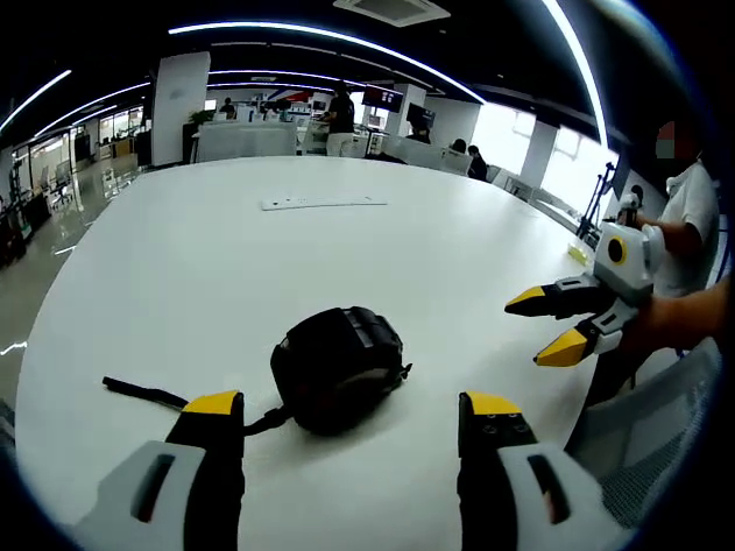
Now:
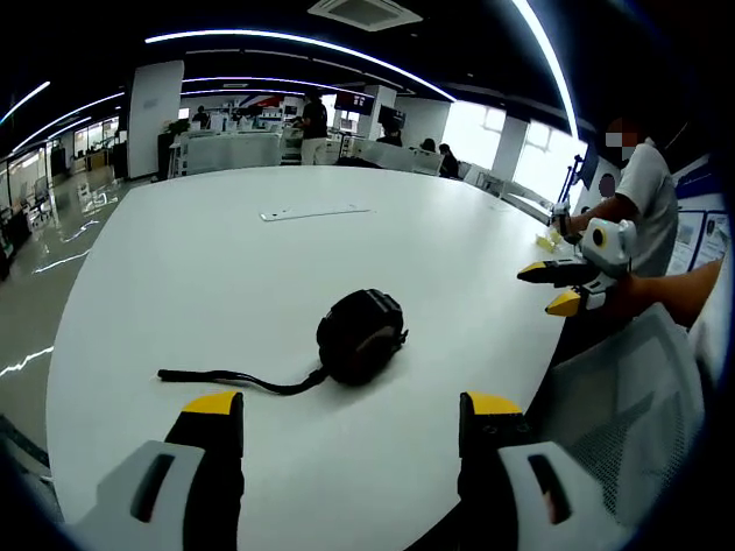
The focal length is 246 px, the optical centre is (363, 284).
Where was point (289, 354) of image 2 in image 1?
[248, 380]
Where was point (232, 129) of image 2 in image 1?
[258, 121]
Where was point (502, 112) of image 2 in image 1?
[532, 116]
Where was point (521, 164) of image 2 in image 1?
[550, 171]
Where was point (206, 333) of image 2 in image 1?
[162, 340]
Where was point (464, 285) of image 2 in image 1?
[491, 300]
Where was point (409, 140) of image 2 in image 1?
[438, 140]
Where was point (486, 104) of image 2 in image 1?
[516, 107]
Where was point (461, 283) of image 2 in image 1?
[488, 297]
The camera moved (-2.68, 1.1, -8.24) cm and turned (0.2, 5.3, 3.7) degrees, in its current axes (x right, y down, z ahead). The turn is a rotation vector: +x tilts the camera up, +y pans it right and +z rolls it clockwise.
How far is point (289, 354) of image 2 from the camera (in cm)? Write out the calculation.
Match in image 1: (248, 380)
Lens distortion: too large to triangulate
Depth ≈ 25.1 cm
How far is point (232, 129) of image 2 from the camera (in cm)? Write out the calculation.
Match in image 1: (258, 121)
Lens distortion: too large to triangulate
Depth ≈ 379.8 cm
